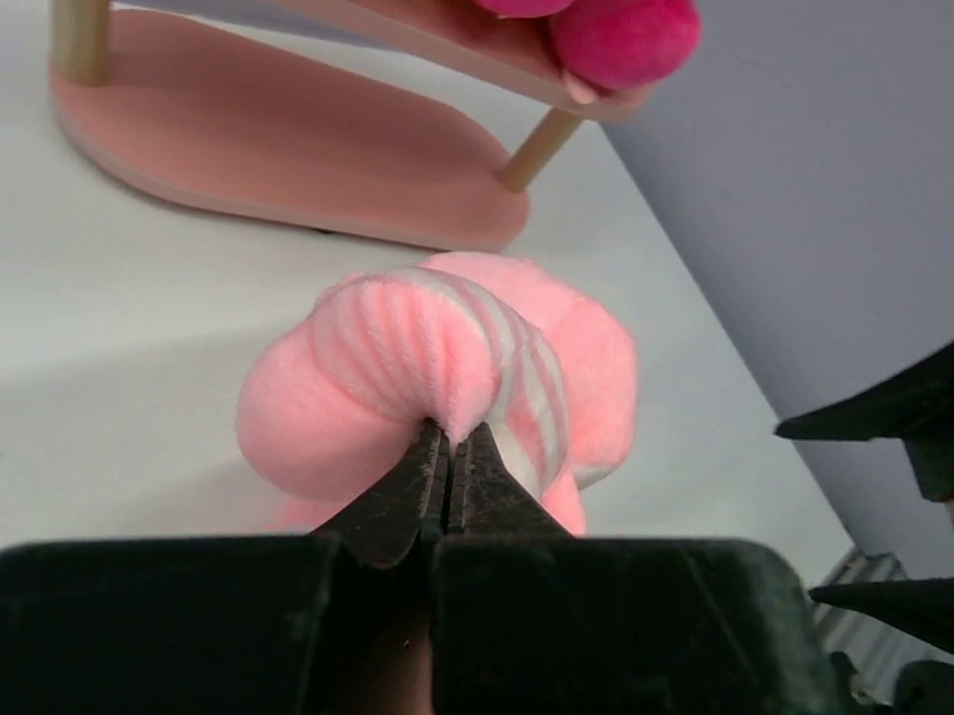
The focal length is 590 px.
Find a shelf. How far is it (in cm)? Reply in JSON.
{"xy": [285, 149], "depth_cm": 44.7}
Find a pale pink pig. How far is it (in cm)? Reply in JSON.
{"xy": [434, 365], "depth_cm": 13.1}
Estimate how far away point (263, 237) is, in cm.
43.2
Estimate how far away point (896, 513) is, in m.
0.673
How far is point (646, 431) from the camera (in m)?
0.563
